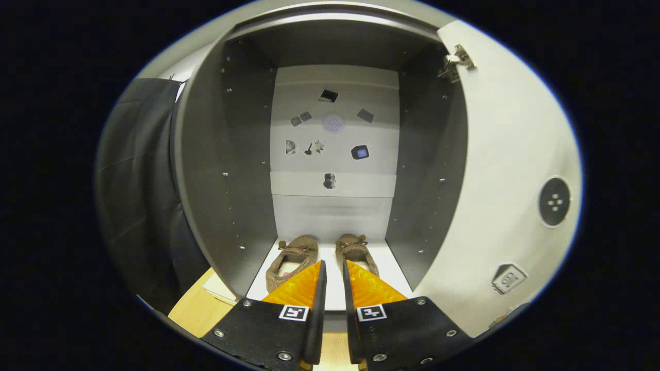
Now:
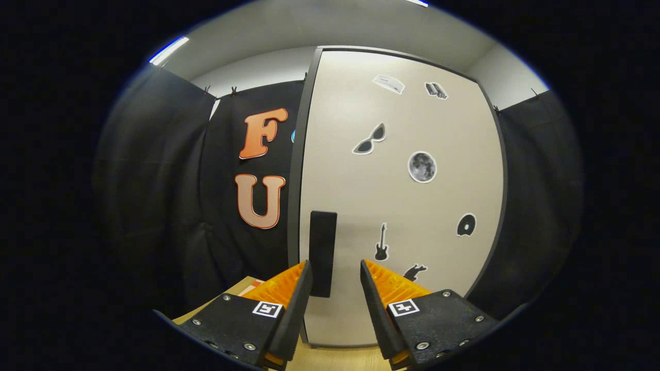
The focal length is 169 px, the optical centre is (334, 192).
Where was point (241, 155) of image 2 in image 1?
hidden
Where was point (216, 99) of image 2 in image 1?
[181, 83]
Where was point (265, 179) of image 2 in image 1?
hidden
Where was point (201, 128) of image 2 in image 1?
[167, 113]
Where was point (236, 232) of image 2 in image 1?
hidden
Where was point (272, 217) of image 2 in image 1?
hidden
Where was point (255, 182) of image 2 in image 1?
hidden
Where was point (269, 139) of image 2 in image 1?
hidden
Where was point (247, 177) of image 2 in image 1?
hidden
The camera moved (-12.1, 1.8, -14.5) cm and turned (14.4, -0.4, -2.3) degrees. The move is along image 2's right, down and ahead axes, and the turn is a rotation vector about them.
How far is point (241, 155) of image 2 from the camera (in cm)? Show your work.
Same point in image 1: hidden, so can't triangulate
Depth by eye ≈ 81.3 cm
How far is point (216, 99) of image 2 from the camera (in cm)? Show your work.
Same point in image 1: (181, 83)
Lens distortion: too large to triangulate
Depth by eye ≈ 80.8 cm
